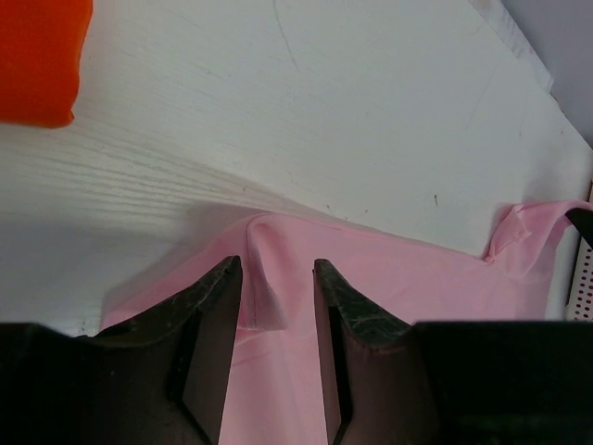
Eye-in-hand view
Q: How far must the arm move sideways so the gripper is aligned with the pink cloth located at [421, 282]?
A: Right by 0.118 m.
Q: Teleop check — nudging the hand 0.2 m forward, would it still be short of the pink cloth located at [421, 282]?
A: No.
